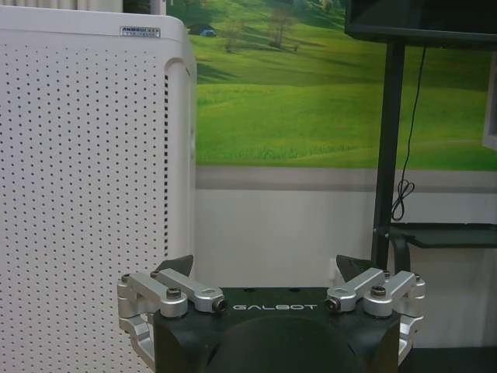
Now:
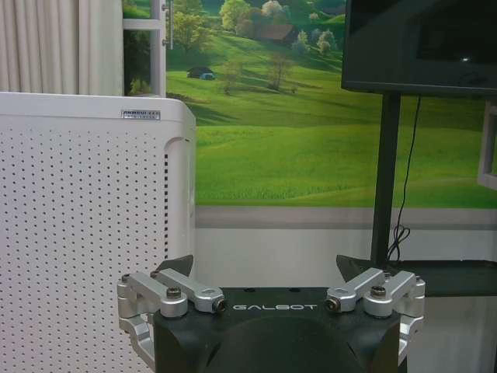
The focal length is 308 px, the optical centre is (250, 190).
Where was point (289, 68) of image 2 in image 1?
[291, 25]
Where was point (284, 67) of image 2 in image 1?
[286, 24]
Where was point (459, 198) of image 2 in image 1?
[463, 160]
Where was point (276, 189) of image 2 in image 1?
[277, 150]
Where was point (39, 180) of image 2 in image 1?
[35, 100]
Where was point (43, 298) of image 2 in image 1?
[39, 225]
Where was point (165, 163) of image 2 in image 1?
[166, 85]
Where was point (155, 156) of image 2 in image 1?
[155, 76]
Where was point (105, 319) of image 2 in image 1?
[102, 249]
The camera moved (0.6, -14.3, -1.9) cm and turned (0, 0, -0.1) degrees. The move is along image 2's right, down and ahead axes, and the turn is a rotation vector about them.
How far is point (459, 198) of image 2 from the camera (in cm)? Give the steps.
Match in image 1: (463, 160)
Lens distortion: small
Corrected for the turn = (463, 160) rotated by (0, 0, 0.1) degrees = (463, 160)
Shift in y = 160 − 198 = -38 px
Pixels from centre = 160 − 190 = -30 px
Depth = (focal length × move down − pixels from centre × move ahead) ÷ shift = (308 × (-14.3) − (-30) × (-1.9)) ÷ (-38) = (-4404.4 − 57) ÷ (-38) = -4461.4 ÷ (-38) = 117.4 cm
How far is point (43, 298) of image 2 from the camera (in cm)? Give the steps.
Match in image 1: (39, 225)
Lens distortion: small
Corrected for the turn = (39, 225) rotated by (0, 0, 0.1) degrees = (39, 225)
Shift in y = 225 − 298 = -73 px
Pixels from centre = 225 − 190 = 35 px
Depth = (focal length × move down − pixels from centre × move ahead) ÷ shift = (308 × (-14.3) − 35 × (-1.9)) ÷ (-73) = (-4404.4 − (-66.5)) ÷ (-73) = -4337.9 ÷ (-73) = 59.4 cm
